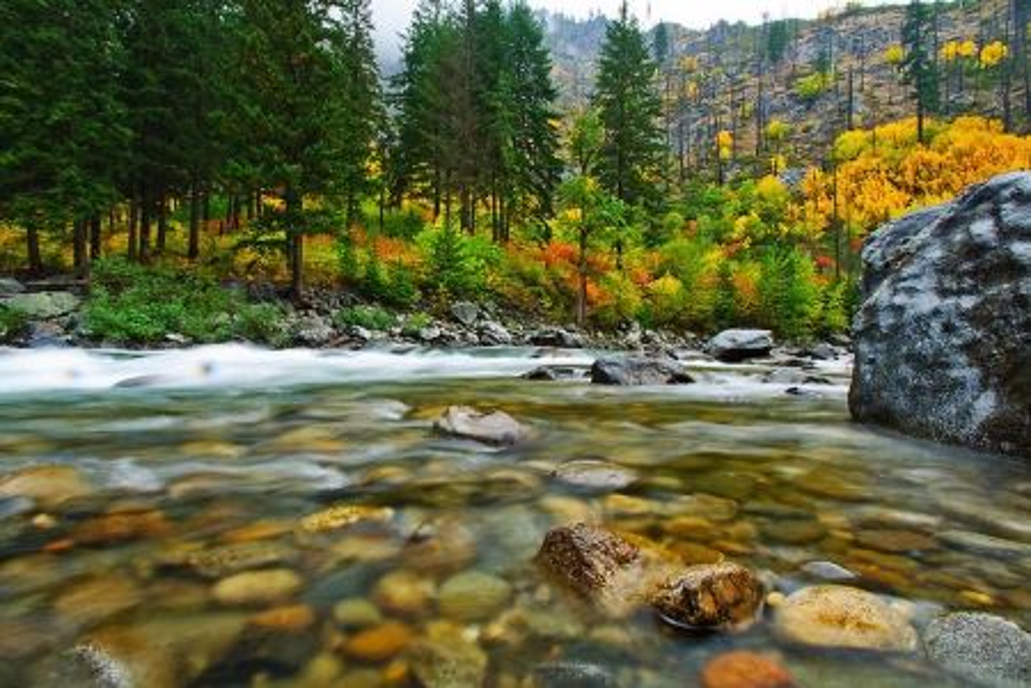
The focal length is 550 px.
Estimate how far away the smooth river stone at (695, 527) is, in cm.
251.8
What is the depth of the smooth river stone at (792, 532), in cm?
250.2
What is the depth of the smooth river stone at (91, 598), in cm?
186.0
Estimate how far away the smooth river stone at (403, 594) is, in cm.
194.4
